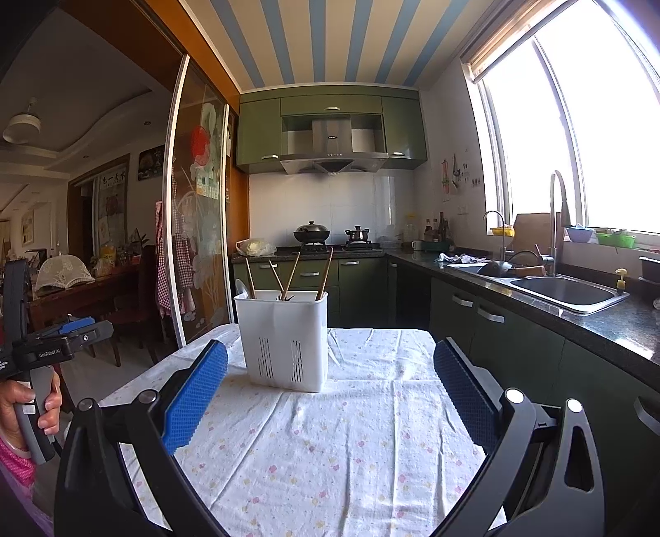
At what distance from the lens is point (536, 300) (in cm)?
48.5

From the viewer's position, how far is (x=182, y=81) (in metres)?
0.986

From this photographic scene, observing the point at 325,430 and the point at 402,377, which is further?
the point at 402,377

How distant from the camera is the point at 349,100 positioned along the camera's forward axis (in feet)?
6.461

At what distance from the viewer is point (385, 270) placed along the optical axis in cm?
204.4

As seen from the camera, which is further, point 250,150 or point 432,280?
point 250,150

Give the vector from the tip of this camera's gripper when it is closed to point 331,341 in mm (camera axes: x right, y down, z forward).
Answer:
(7, 127, 463)

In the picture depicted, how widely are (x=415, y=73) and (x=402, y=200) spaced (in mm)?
1341

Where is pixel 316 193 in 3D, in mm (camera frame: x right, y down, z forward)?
(-111, -805, 2491)

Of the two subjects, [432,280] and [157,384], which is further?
[432,280]

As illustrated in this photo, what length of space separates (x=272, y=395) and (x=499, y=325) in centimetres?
63.0

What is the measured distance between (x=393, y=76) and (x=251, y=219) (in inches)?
79.10

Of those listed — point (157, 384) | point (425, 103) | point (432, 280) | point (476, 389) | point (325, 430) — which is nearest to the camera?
point (476, 389)

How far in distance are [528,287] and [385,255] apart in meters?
1.331

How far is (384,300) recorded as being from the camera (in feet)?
6.866

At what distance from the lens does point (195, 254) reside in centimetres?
145.2

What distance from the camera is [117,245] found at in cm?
257.9

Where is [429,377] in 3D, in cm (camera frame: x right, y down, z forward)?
(17.9, 18.3, 39.5)

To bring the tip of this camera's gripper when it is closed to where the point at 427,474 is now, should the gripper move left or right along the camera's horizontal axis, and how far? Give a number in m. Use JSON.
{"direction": "right", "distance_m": 0.108}

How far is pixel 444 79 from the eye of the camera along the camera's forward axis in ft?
5.043

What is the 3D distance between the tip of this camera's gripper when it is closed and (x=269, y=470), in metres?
0.219

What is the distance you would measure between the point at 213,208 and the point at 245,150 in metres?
0.718

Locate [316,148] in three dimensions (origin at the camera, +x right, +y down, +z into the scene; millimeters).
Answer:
(-104, -1134, 2123)

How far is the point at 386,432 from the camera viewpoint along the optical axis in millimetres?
279

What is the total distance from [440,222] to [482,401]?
209.2cm

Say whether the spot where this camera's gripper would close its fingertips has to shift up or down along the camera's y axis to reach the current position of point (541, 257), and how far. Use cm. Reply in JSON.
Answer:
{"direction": "up", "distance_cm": 9.8}

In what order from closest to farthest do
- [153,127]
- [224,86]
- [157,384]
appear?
1. [157,384]
2. [224,86]
3. [153,127]
